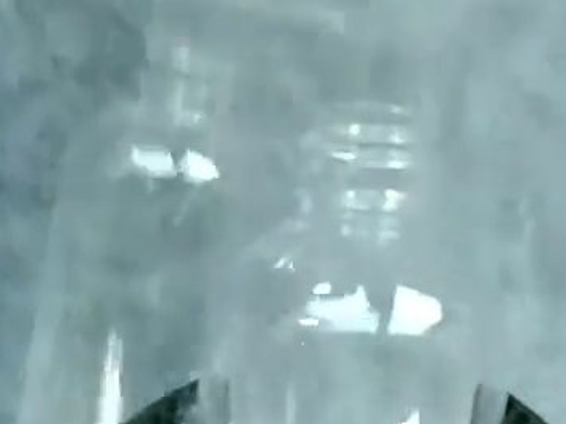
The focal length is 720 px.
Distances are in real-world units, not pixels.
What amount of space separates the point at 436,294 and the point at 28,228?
10.0cm

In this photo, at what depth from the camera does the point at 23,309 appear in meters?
0.170

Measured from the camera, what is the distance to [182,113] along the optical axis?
0.174 metres

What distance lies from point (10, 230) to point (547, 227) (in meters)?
0.131

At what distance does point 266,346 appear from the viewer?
0.176 meters

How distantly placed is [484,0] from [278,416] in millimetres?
115

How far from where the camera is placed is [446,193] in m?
0.181

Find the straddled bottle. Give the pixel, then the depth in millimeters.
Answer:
(325, 349), 178 millimeters

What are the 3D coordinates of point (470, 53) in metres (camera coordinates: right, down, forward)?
(0.047, -0.039, 0.182)

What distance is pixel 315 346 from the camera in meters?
0.178

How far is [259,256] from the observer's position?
17.6 centimetres

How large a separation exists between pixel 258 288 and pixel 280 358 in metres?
0.019

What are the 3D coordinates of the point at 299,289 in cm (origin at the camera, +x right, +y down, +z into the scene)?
(0.4, 1.9, 17.7)

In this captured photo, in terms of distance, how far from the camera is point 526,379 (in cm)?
18.4

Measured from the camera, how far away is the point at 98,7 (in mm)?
172
